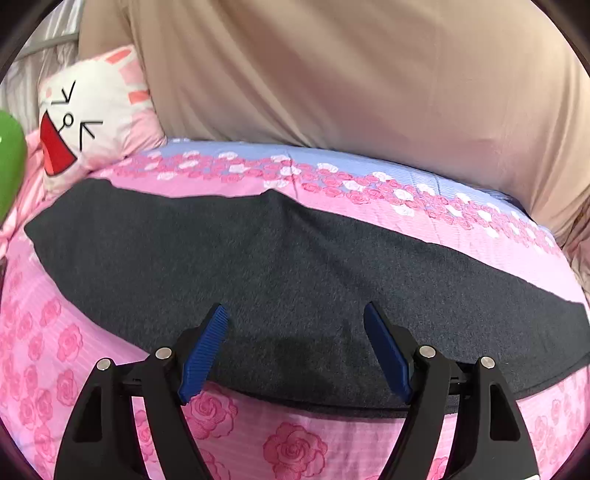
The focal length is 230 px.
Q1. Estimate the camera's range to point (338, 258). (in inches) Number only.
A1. 8

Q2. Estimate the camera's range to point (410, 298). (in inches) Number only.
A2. 7

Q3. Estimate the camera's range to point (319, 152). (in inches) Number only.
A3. 18

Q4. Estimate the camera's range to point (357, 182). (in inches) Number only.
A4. 14

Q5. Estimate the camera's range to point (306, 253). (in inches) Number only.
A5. 8

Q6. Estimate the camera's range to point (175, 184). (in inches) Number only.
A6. 12

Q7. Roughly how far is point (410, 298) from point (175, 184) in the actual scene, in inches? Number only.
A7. 14

